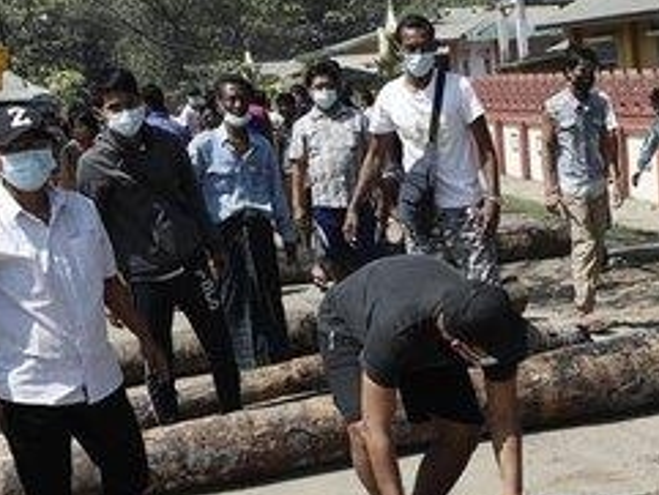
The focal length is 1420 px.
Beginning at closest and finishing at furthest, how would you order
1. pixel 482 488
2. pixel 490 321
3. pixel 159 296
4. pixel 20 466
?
pixel 490 321, pixel 20 466, pixel 482 488, pixel 159 296

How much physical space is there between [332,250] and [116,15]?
2583 inches

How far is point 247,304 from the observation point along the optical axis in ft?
27.9

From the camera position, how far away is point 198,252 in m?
7.17

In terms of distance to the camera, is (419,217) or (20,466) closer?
(20,466)

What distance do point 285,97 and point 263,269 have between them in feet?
28.5

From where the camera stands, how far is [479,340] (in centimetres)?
412

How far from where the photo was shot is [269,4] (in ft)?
232

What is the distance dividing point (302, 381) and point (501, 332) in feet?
13.5

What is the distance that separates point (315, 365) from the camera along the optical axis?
321 inches

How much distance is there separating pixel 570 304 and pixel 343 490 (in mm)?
5236

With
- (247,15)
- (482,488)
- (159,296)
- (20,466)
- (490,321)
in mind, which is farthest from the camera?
(247,15)

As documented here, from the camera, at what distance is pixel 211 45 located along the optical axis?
7445 centimetres

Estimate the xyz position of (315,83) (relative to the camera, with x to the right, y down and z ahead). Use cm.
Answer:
(-8, -117, 1037)

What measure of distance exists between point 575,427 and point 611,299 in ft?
15.0

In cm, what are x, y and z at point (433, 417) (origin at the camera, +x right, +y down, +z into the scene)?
(35, 57, 479)

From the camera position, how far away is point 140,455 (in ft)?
16.6

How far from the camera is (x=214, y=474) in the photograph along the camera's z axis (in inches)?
256

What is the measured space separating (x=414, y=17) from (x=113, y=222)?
182 centimetres

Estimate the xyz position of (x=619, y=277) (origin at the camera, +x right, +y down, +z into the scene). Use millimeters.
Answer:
(2578, 259, 12501)

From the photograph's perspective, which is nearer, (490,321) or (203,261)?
(490,321)

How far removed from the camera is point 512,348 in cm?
422
